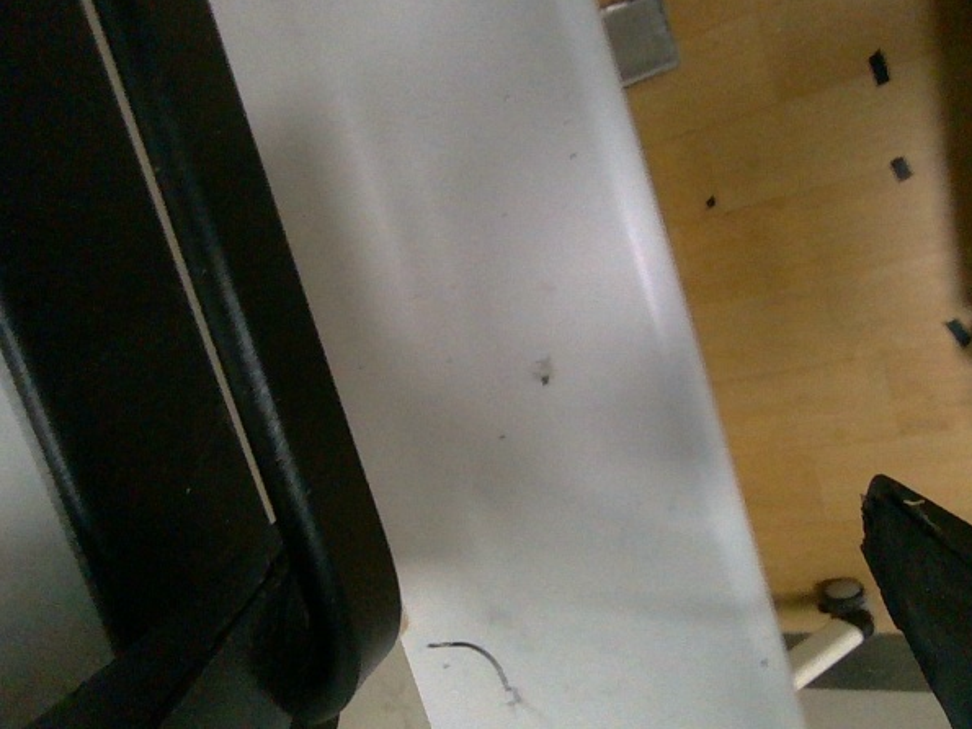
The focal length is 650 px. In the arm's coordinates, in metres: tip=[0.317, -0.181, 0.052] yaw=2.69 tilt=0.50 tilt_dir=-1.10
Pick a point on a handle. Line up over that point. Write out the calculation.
Handle: at (312, 600)
Where the gripper would land: (783, 232)
Gap right in the picture ≈ -0.024 m
Gap up in the picture ≈ -0.007 m
Picture right, in the arm's axes = (cos(yaw), sin(yaw)) = (cos(2.69), sin(2.69)) = (-0.900, 0.436)
Picture up, in the arm's axes = (-sin(yaw), cos(yaw)) = (-0.436, -0.900)
Move = gap right × picture right + gap up × picture up = -0.024 × (-0.900, 0.436) + (-0.007) × (-0.436, -0.900) = (0.025, -0.004) m
New position = tip + move = (0.317, -0.181) + (0.025, -0.004) = (0.342, -0.185) m
Length of the move = √(0.025² + (-0.004)²) = 0.025 m
Lined up before moving (within 0.02 m)? 0.025 ≥ 0.02, so no
